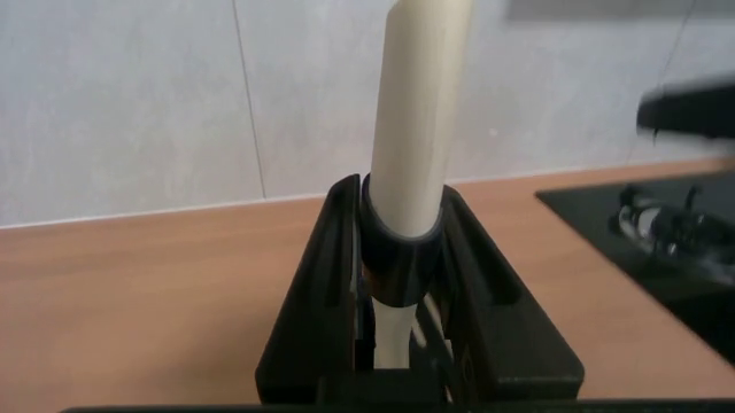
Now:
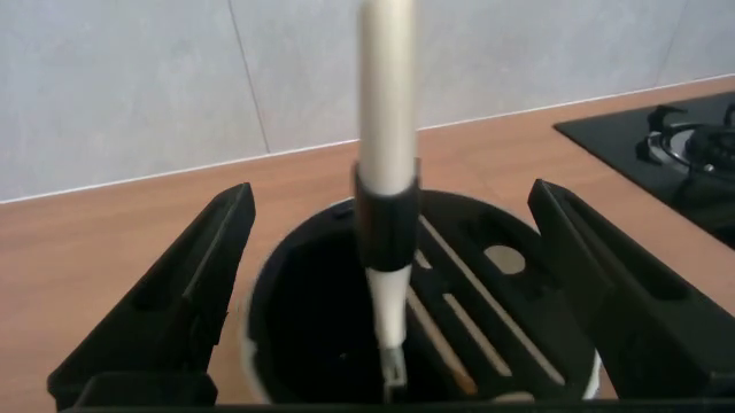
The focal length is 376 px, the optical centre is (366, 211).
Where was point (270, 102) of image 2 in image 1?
[271, 151]
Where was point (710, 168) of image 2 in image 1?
[673, 247]
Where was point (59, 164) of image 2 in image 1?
[57, 193]
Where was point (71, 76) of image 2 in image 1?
[84, 113]
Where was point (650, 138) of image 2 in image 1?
[621, 213]
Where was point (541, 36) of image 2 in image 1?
[527, 110]
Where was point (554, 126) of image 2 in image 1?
[535, 194]
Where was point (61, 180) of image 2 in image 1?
[57, 208]
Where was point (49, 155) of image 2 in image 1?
[49, 183]
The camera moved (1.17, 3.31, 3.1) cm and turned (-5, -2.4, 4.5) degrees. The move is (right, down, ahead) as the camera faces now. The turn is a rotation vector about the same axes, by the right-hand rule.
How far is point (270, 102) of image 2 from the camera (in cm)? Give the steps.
Same point in image 1: (271, 151)
Lens distortion: small
Without the rotation = (271, 151) rotated by (5, 2.4, -4.5) degrees = (280, 125)
Shift in y = 125 - 102 = 23 px
Pixels from centre = 125 - 211 = -86 px
Depth = (focal length * move down - pixels from centre * move ahead) / shift = (376 * 3.31 - (-86) * 3.1) / 23 = (1244.56 - (-266.6)) / 23 = 1511.16 / 23 = 65.7 cm
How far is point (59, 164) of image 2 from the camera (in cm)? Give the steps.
Same point in image 1: (57, 193)
Lens distortion: too large to triangulate
Depth: about 64.2 cm
